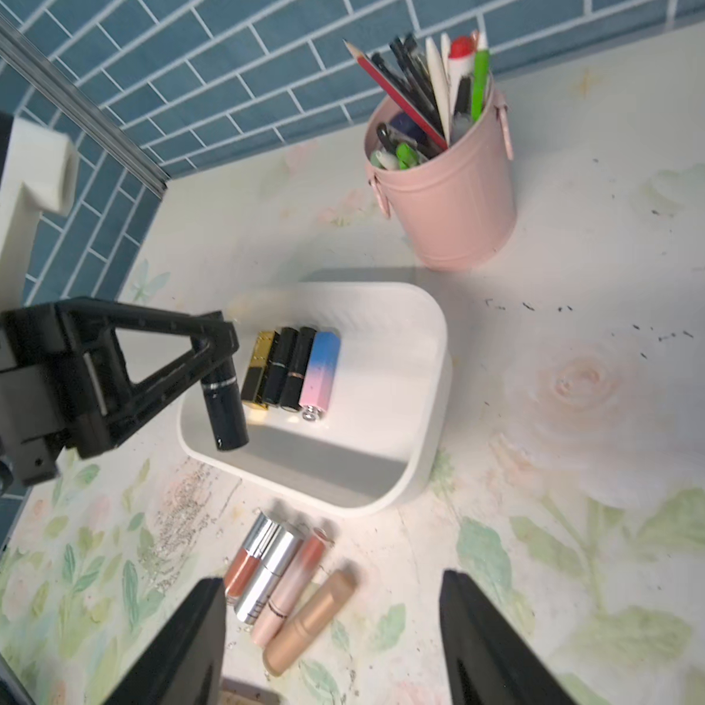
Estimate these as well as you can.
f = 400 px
Prompt: gripper has to go left to reach the white storage box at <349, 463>? (Y/N)
Response: N

Prompt: What direction, left or right, puts the gripper in line with the pink gloss tube at <302, 568>?
Response: From what I can see, left.

Prompt: In gripper coordinates, how is the beige tube at <314, 615> offset from the fingertips? Round it.
Response: 1cm to the left, 20cm down and 12cm forward.

